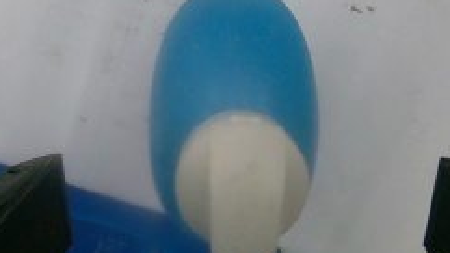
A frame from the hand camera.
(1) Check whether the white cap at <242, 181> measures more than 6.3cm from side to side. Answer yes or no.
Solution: No
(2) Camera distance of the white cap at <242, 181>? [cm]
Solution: 9
